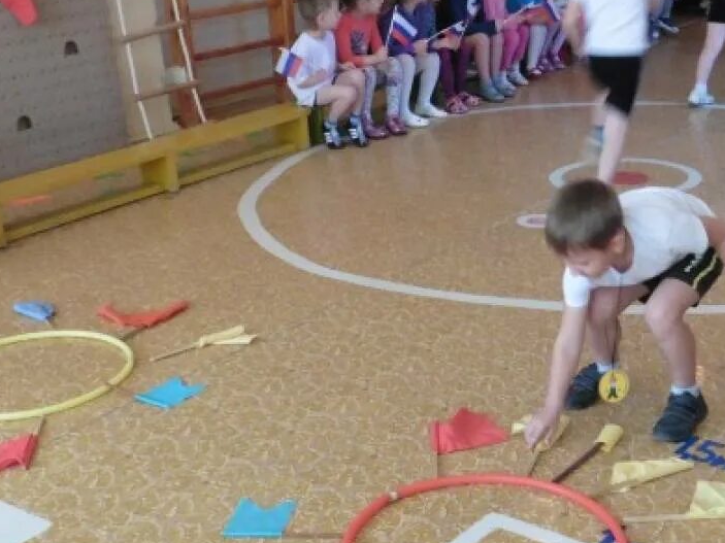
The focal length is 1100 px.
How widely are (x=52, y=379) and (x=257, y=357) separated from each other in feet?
2.18

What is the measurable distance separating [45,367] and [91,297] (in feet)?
2.15

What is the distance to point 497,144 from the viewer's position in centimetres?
630

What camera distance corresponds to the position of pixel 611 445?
290 cm

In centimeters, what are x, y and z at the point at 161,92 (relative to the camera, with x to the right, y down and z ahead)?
(-121, -108, 671)

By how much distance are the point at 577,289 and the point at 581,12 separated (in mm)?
2741

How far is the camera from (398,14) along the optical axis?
22.7 ft

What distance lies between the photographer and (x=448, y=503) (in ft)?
8.85

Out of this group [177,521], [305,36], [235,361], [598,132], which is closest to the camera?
[177,521]

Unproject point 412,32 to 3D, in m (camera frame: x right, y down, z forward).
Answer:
(0.31, -1.48, 6.91)

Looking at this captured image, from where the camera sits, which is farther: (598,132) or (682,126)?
(682,126)

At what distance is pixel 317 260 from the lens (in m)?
4.51

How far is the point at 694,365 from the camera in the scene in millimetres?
2946

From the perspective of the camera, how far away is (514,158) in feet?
19.6

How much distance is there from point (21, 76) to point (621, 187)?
326 centimetres

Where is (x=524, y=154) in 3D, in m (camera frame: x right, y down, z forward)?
(0.89, -0.64, 6.04)

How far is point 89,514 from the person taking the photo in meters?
2.76

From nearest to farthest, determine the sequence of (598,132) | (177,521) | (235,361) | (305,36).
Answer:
(177,521)
(235,361)
(598,132)
(305,36)

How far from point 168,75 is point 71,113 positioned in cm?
76

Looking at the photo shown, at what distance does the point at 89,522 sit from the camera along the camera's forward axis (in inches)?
107

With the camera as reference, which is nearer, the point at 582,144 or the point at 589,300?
the point at 589,300

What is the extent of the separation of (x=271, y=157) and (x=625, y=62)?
87.0 inches

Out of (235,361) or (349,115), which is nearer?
(235,361)
